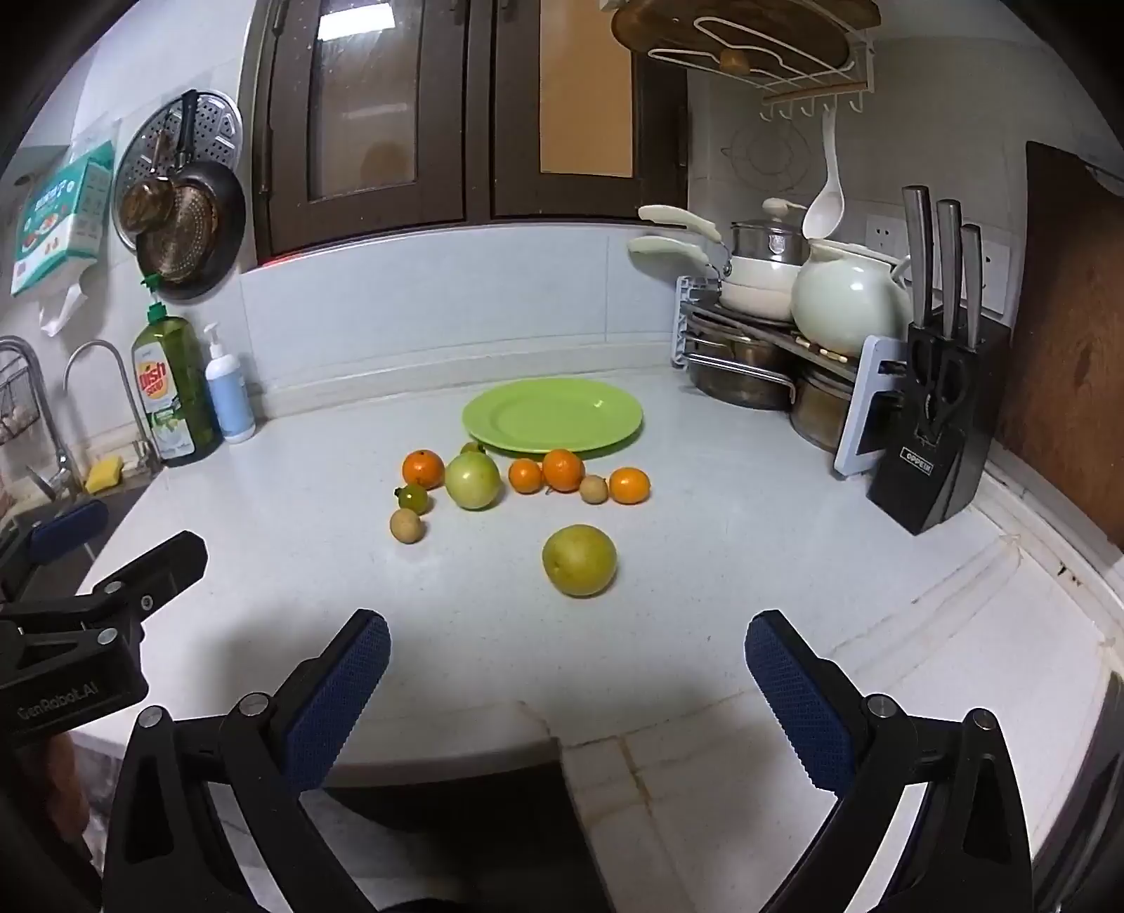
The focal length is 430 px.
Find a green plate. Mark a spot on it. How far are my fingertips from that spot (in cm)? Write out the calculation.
Where the fingertips would meet: at (572, 601), depth ≈ 12.9 cm
Green plate: at (544, 414), depth ≈ 54.8 cm
Forward = object depth − fingertip depth = 54.8 − 12.9 = 41.9 cm
Right of the fingertips ≈ -3.2 cm
Down from the fingertips ≈ -12.4 cm
Straight-line distance = √(forward² + right² + down²) = √(41.9² + (-3.2)² + (-12.4)²) = 43.8 cm
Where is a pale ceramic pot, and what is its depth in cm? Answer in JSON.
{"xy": [848, 293], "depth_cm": 35.6}
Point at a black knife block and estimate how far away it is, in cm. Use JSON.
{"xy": [926, 477], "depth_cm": 31.6}
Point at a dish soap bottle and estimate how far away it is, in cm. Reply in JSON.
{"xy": [224, 372], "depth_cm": 45.3}
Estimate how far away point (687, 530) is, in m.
0.357
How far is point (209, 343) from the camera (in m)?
0.473
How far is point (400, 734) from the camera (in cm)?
19.9
